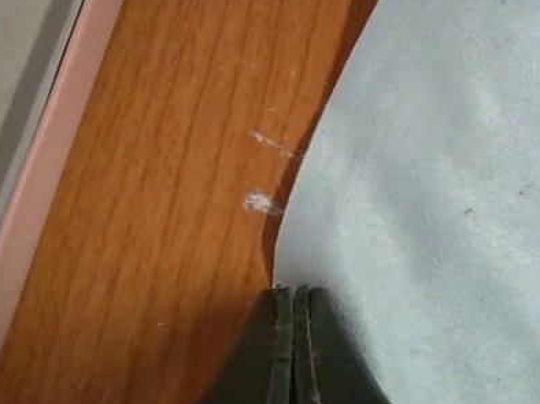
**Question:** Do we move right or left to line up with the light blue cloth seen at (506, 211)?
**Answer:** I'm going with right.

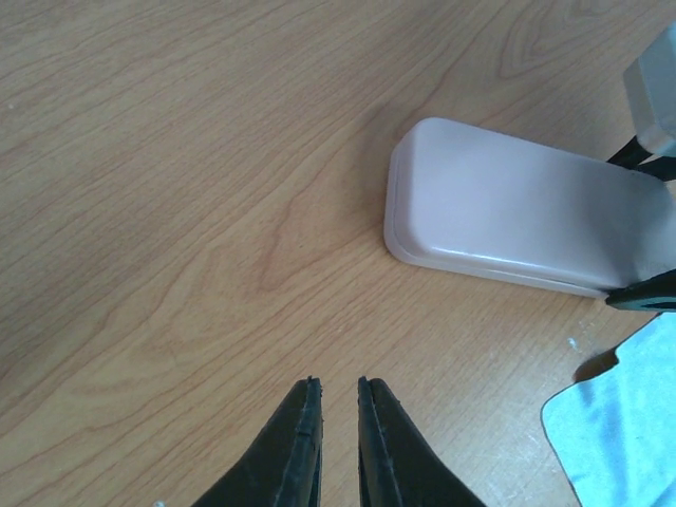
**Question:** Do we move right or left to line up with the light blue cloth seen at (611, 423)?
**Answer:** I'm going with right.

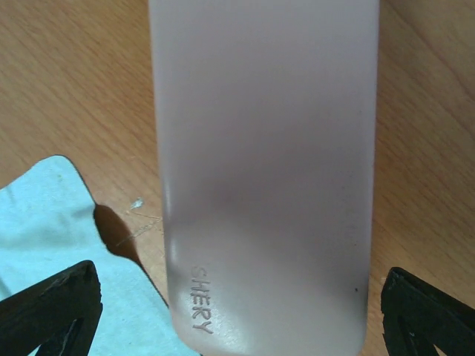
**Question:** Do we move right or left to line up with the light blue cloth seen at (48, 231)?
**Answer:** I'm going with left.

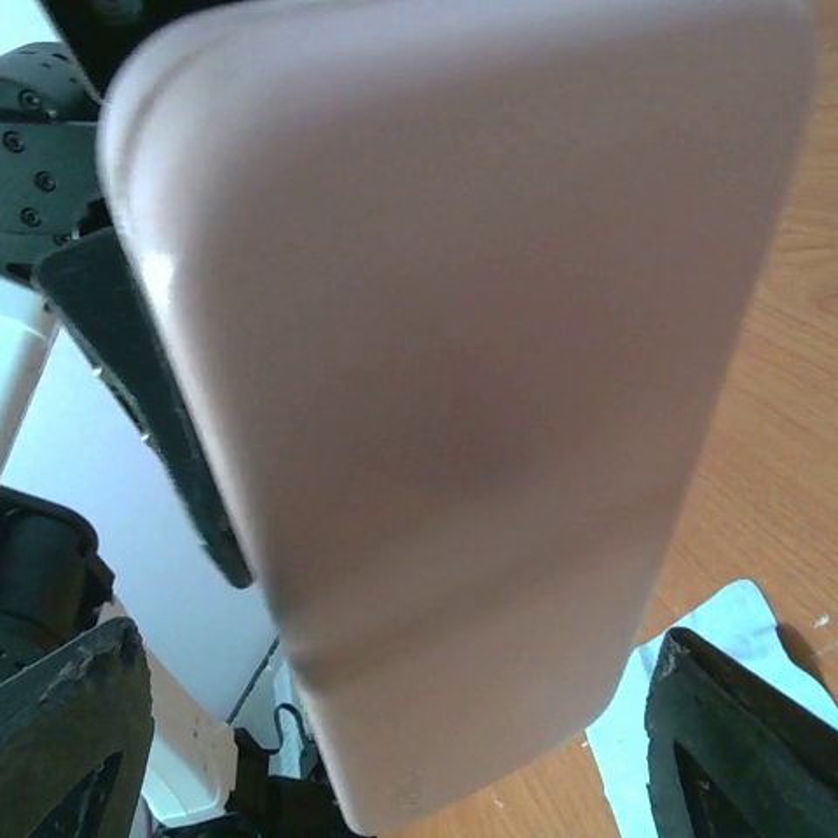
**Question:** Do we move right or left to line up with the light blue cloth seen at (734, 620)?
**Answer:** I'm going with right.

